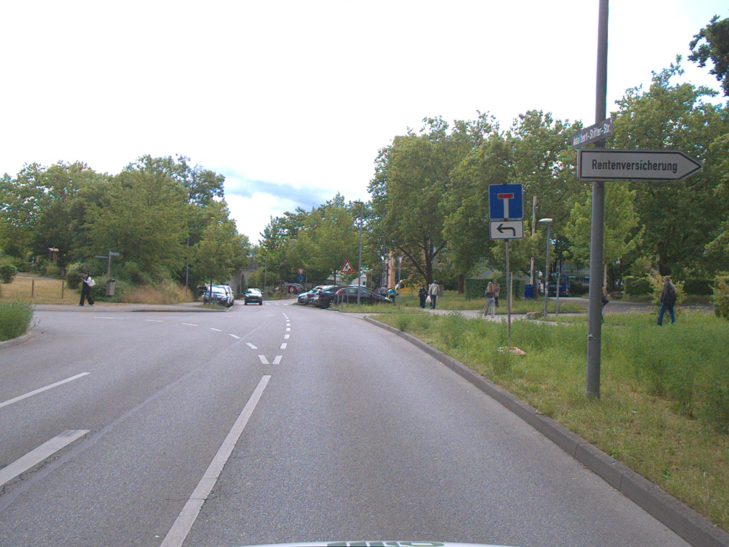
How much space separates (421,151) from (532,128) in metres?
19.0

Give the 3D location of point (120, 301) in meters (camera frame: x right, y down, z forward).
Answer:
(-13.46, 1.48, 40.18)

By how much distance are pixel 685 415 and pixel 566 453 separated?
72.2 inches

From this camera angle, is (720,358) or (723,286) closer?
(720,358)

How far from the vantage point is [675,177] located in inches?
335

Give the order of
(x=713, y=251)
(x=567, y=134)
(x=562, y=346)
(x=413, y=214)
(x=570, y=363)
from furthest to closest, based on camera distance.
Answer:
(x=413, y=214) → (x=567, y=134) → (x=713, y=251) → (x=562, y=346) → (x=570, y=363)

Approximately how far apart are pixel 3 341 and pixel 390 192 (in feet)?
192

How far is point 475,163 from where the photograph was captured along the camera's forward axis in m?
53.5

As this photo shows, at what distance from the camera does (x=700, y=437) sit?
21.2 feet

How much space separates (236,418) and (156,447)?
1.39 meters

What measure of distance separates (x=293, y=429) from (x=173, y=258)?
47407 mm

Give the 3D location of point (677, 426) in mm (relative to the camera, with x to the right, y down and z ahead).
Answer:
(2943, 1375, 7002)

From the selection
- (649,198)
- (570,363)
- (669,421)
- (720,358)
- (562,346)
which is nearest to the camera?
(669,421)

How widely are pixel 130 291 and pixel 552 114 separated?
33.1 metres

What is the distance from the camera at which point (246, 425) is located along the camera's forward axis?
7.48 m

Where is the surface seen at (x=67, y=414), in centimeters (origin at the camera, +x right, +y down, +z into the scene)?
(-324, 146, 797)

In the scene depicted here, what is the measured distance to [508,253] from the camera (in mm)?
40633

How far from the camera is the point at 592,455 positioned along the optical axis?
6.25 meters

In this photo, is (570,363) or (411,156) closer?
(570,363)

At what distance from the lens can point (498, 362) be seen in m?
10.6

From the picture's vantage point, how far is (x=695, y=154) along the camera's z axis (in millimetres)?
8744

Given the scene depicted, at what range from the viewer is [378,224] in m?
78.3
